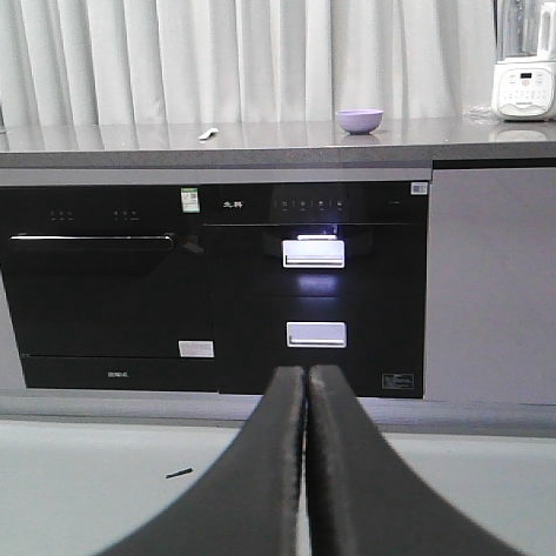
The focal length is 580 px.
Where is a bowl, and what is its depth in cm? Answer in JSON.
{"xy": [359, 119], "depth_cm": 154.5}
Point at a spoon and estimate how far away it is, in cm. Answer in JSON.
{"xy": [209, 134], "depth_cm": 168.2}
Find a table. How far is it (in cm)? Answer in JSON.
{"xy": [497, 143], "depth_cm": 135.0}
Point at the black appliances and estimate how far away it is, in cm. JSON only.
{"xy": [98, 294], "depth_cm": 161.5}
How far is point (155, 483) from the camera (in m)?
1.50
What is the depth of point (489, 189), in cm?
139.3
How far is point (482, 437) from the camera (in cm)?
162.1
